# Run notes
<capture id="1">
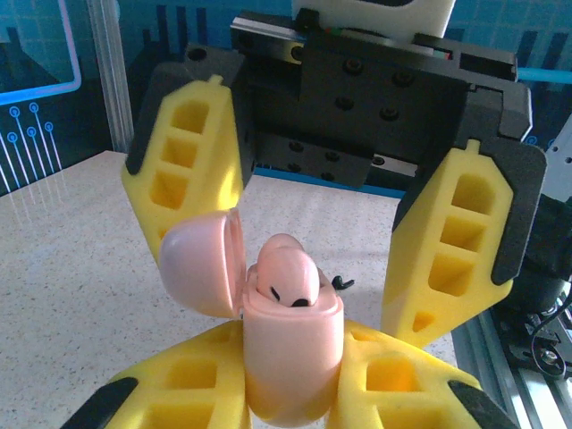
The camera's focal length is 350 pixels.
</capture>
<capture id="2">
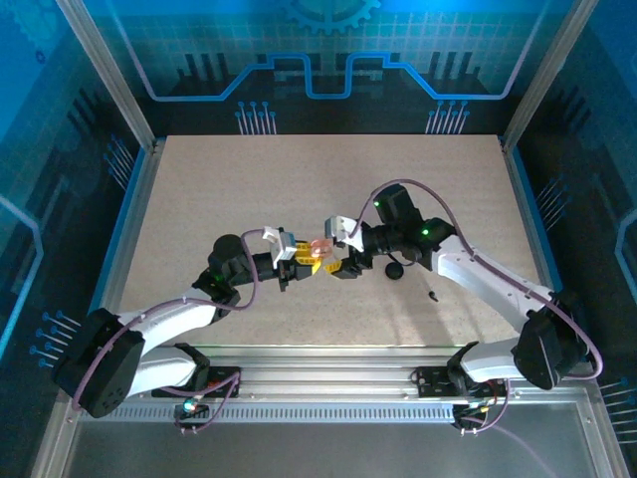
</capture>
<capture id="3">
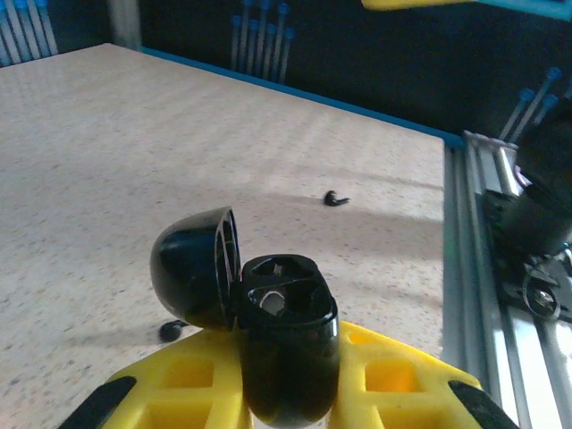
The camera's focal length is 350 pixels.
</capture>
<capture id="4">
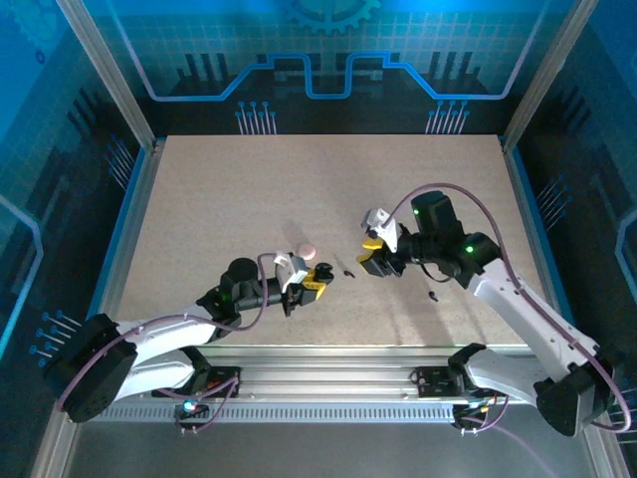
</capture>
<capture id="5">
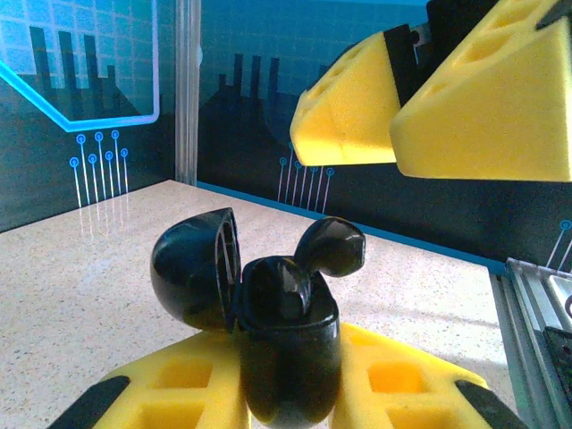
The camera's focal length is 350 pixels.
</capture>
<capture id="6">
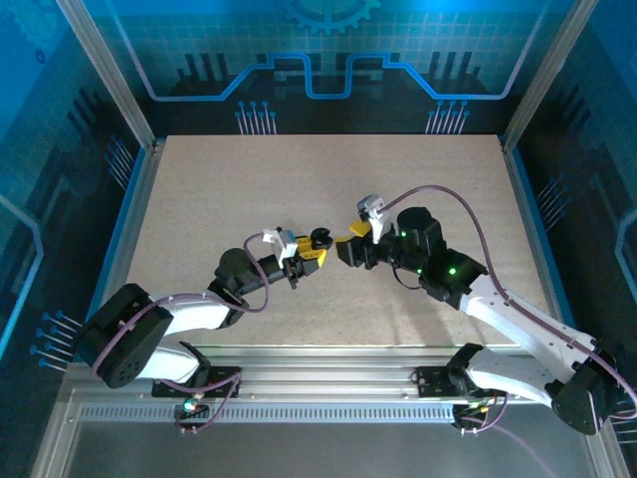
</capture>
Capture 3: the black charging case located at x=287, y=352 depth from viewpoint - 60mm
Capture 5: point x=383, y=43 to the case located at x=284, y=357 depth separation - 82mm
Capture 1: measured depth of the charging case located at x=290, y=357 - 61mm
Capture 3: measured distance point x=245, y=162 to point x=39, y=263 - 245mm
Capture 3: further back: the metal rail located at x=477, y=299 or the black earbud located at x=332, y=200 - The black earbud
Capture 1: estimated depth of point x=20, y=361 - 314mm
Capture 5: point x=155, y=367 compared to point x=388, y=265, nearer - Point x=155, y=367
